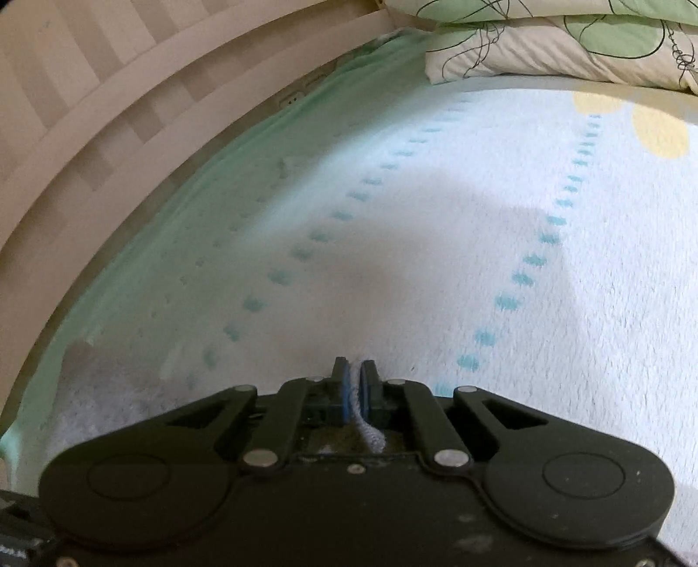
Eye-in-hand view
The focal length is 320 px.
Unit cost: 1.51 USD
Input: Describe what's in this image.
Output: A black two-jaw gripper pinches a bit of greyish fabric over a bed with a pale sheet with blue dashes, with patterned bedding at the top and a slatted bed frame on the left.
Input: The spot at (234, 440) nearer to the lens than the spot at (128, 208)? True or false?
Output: true
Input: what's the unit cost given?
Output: 1.51 USD
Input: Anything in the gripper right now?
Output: Yes, it's pinching a bit of greyish fabric between its fingertips.
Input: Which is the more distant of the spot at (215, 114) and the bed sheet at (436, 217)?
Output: spot at (215, 114)
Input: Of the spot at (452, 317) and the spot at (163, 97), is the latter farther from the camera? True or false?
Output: true
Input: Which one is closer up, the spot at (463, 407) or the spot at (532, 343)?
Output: spot at (463, 407)
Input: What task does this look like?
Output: Probably making the bed or handling bedding
